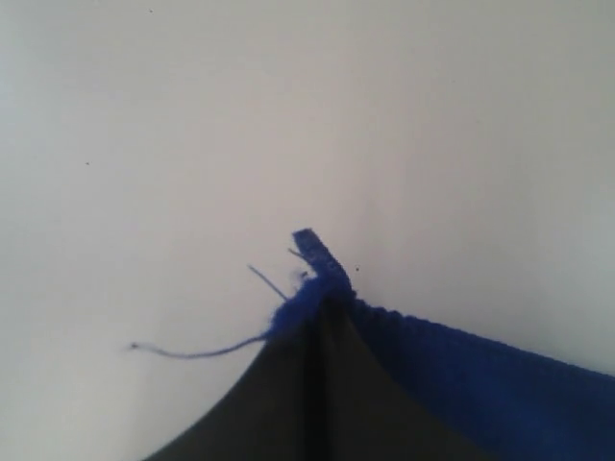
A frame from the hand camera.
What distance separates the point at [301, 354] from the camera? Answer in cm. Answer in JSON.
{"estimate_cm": 8.9}
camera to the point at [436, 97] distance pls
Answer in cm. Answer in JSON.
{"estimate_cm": 22.7}
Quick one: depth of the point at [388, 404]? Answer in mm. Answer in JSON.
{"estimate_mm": 73}
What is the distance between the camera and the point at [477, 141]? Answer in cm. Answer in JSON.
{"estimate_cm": 22.0}
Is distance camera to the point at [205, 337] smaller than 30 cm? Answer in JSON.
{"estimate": true}
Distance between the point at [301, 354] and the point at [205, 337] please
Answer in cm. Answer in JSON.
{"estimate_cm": 8.8}
